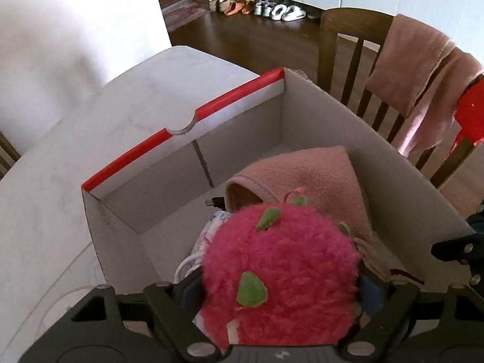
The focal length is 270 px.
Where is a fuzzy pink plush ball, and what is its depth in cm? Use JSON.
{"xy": [305, 262], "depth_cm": 11.9}
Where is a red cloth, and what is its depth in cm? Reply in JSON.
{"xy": [483, 118], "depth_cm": 38.1}
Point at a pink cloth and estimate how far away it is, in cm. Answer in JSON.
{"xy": [421, 75], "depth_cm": 46.3}
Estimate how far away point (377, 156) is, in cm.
20.4
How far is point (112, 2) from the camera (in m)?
0.711
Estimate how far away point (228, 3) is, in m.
1.976
